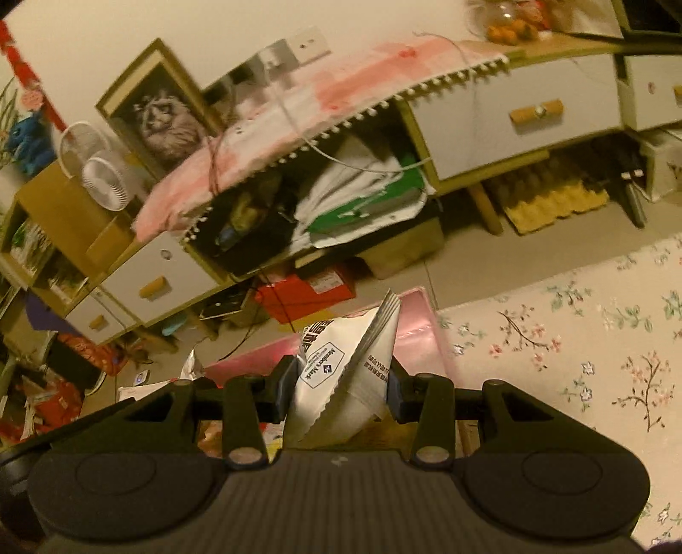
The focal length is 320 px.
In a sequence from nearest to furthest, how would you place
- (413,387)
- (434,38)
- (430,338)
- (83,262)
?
1. (413,387)
2. (430,338)
3. (434,38)
4. (83,262)

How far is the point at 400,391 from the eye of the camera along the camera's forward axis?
3.86 inches

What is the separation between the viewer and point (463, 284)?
63.8 cm

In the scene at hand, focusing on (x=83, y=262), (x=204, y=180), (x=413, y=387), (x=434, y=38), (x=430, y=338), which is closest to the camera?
(x=413, y=387)

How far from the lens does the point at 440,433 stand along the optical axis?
64 mm

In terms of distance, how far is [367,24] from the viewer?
1.777 feet

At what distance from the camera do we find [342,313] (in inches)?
29.76

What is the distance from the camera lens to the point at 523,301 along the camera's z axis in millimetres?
215

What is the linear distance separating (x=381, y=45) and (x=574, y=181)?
0.553 metres

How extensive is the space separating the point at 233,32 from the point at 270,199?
0.451 m

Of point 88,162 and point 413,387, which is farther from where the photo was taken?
point 88,162

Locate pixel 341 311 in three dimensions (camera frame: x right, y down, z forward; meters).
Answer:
(0.006, 0.051, 0.762)

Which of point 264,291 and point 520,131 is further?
point 264,291

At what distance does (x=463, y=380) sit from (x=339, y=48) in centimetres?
74.5

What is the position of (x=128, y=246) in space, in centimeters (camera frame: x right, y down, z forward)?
(-55.7, -11.5, 70.2)

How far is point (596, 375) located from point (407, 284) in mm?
573

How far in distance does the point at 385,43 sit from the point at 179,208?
55.3 cm

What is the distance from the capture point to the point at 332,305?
2.561 feet

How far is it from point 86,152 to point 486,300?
43.34 inches

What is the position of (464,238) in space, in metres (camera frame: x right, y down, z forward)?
(0.304, -0.125, 0.716)

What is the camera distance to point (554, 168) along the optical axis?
2.064 ft

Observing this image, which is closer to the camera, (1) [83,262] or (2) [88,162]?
(2) [88,162]

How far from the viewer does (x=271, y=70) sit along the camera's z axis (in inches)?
24.28
